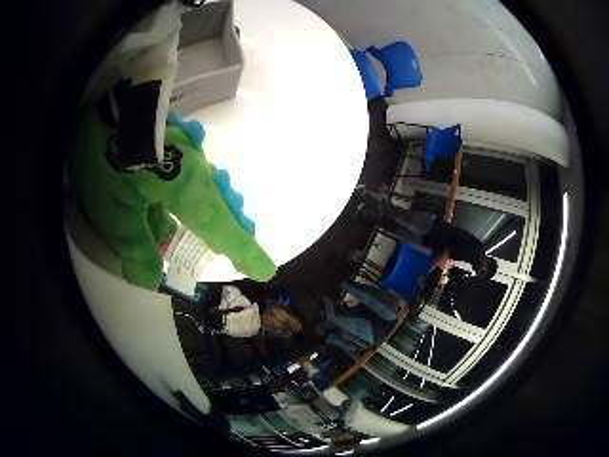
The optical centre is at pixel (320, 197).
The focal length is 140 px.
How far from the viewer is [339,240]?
1825mm

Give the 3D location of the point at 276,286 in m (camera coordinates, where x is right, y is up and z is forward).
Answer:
(-0.484, -1.012, 1.332)

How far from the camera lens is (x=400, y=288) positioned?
1045 mm

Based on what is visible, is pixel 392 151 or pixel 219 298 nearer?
pixel 219 298

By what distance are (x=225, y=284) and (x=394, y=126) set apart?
8.688 ft

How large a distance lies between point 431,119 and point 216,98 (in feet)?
6.80

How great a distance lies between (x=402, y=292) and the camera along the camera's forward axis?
1.02 m

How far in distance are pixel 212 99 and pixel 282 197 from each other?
0.33m

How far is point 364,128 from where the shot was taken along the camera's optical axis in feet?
1.98

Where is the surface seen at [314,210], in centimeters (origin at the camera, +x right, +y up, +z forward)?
(-2.4, -6.4, 52.6)

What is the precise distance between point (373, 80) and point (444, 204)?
2187mm

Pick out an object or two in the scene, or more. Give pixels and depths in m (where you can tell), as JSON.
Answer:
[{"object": "desk", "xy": [305, 143], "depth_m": 0.454}, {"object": "grey container", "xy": [204, 58]}]

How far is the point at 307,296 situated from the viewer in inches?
64.91

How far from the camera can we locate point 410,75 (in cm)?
82.7

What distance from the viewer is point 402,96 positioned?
1681 mm

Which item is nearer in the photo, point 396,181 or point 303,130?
point 303,130

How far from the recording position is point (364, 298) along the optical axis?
1090 mm

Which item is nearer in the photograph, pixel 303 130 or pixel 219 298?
pixel 303 130
